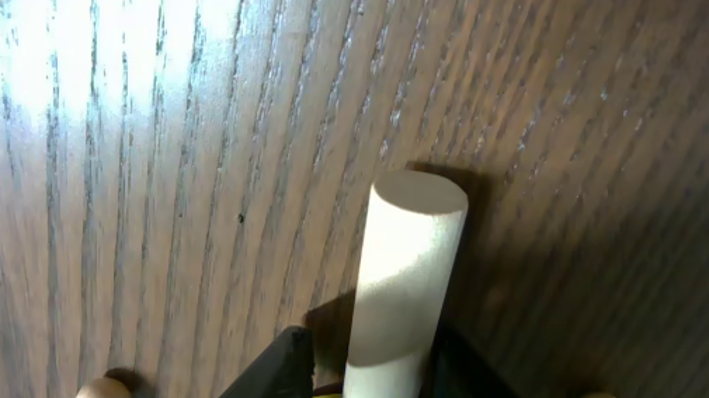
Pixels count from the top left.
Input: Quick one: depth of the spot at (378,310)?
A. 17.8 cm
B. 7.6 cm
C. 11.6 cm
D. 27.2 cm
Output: B
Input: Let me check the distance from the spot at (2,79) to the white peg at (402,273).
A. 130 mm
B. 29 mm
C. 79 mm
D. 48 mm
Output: C
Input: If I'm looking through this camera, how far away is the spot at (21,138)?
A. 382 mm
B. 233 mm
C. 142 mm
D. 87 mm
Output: D
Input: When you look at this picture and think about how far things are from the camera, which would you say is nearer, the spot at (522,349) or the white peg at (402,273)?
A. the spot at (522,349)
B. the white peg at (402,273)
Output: B
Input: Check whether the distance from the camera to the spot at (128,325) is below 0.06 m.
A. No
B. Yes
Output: A
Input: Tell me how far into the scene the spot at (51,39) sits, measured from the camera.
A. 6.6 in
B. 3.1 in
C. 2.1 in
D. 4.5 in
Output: B
